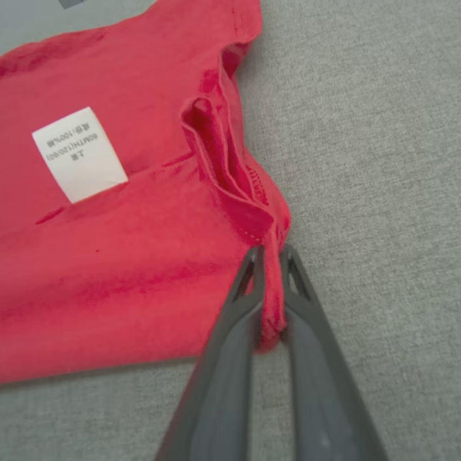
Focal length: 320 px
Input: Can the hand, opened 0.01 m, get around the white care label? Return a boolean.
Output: False
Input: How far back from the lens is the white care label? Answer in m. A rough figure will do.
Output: 0.12 m
